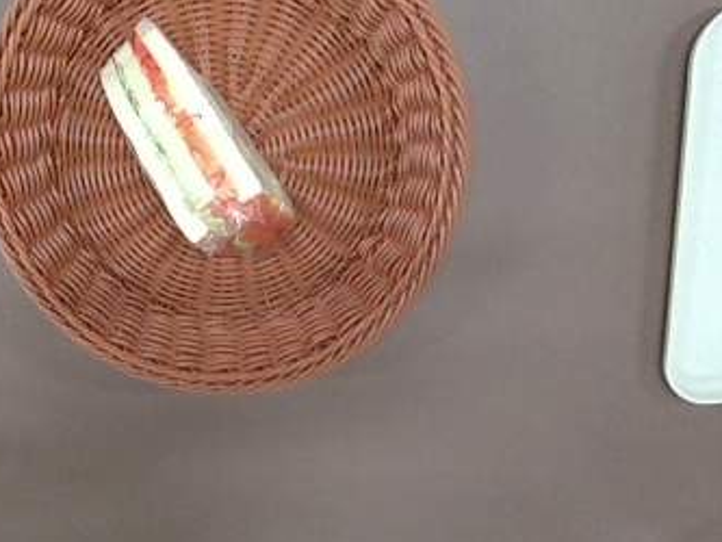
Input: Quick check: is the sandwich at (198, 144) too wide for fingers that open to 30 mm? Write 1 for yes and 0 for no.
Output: 1
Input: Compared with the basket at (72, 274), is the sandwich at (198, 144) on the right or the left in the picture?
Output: right
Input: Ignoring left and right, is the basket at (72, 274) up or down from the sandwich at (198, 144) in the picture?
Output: down
